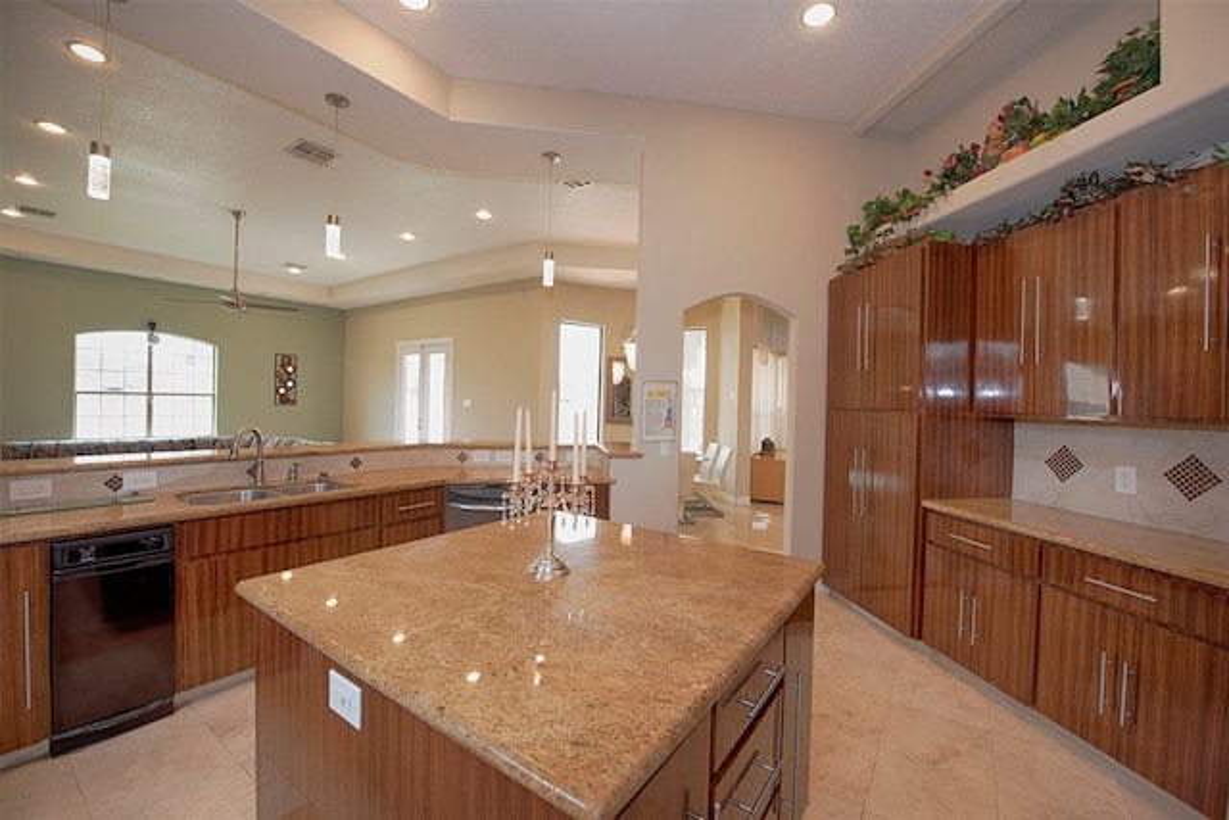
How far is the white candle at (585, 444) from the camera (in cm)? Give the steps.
Endpoints: (584, 409), (583, 480)
True size ≈ 20.5 cm
Size in pixels = √((584 - 583)² + (480 - 409)²) = 71 px
Focal length ≈ 500 px
Distance from the camera = focal length · true size / size in pixels = 500 · 20.5 / 71 = 144.4 cm
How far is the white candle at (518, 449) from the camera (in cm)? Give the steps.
Endpoints: (519, 407), (517, 483)
True size ≈ 21.0 cm
Size in pixels = √((519 - 517)² + (483 - 407)²) = 76 px
Distance from the camera = focal length · true size / size in pixels = 500 · 21.0 / 76 = 138.2 cm
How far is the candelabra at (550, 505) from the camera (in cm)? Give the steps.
Endpoints: (549, 459), (549, 581)
True size ≈ 35.3 cm
Size in pixels = 581 - 459 = 122 px
Distance from the camera = focal length · true size / size in pixels = 500 · 35.3 / 122 = 144.7 cm
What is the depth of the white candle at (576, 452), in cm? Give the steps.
Endpoints: (577, 412), (575, 483)
True size ≈ 20.4 cm
Size in pixels = √((577 - 575)² + (483 - 412)²) = 71 px
Distance from the camera = focal length · true size / size in pixels = 500 · 20.4 / 71 = 143.7 cm
